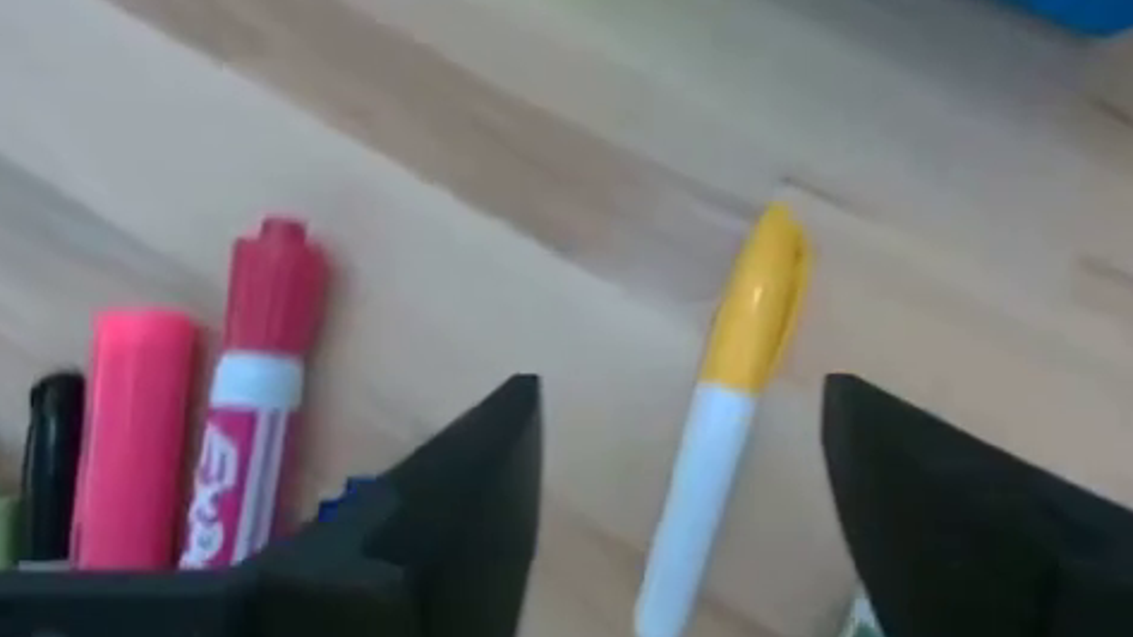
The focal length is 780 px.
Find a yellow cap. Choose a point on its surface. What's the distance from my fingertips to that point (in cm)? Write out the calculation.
Where the fingertips would meet: at (685, 398), depth ≈ 10.9 cm
Yellow cap: at (755, 310), depth ≈ 15.5 cm
Ahead = object depth - fingertip depth = 15.5 - 10.9 = 4.6 cm
Right of the fingertips ≈ 1.9 cm
Down from the fingertips ≈ -1.0 cm
Distance = sqrt(ahead^2 + right^2 + down^2) = sqrt(4.6^2 + 1.9^2 + (-1.0)^2) = 5.1 cm
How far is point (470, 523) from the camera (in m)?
0.070
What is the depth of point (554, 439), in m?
0.162
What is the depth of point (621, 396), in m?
0.162
